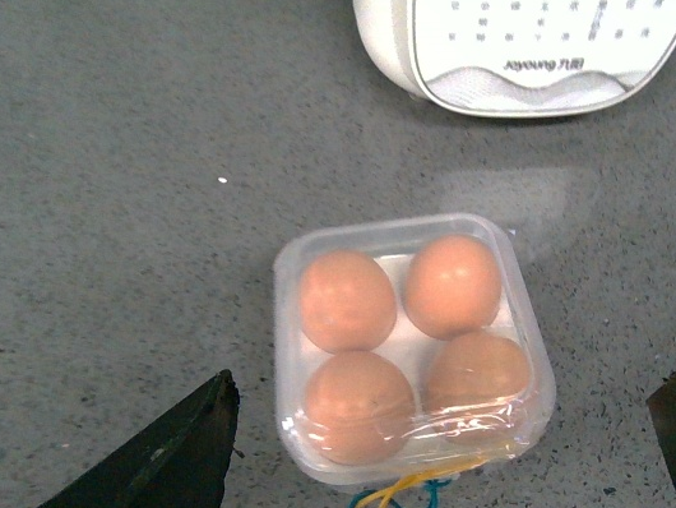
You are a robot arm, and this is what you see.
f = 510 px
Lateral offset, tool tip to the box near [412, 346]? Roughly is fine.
4 mm left
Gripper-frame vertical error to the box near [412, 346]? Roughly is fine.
48 mm down
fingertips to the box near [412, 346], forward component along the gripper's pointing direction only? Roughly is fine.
79 mm
